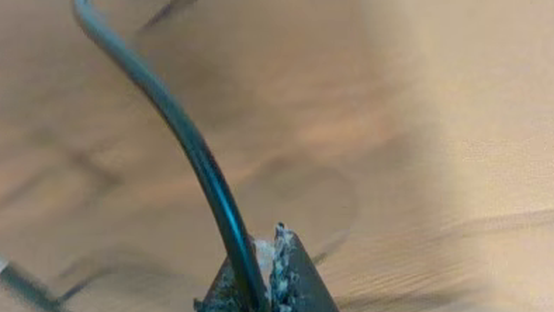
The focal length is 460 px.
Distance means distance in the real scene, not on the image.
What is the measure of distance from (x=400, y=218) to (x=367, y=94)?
11.0cm

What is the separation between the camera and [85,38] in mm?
290

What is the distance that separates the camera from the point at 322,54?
15.45 inches

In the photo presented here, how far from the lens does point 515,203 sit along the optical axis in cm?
37.4

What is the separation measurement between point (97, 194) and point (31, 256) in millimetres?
48

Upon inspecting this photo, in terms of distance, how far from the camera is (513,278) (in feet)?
1.280

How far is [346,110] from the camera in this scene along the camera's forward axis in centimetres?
38.9

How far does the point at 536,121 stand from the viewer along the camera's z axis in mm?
346

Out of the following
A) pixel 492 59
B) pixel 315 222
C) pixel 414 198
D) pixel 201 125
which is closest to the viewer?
pixel 201 125

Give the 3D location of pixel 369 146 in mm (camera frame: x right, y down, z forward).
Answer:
(77, -8, 390)

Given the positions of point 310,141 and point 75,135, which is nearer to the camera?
point 75,135

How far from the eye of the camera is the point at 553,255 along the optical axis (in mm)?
359

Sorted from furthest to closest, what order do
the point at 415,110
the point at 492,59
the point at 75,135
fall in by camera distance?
the point at 415,110
the point at 492,59
the point at 75,135

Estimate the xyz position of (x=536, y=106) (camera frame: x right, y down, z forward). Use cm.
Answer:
(19.3, -3.8, 34.4)

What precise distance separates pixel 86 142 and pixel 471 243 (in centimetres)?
33.4

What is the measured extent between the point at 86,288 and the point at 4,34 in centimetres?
16.0

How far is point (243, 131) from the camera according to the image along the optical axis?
33.3cm

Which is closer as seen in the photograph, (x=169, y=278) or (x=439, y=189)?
(x=169, y=278)

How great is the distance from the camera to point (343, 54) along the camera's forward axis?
405mm

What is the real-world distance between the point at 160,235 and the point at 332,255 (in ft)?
0.423

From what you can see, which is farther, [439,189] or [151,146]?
[439,189]

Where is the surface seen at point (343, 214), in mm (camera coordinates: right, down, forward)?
(51, 44, 358)

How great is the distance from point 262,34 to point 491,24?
0.183 m
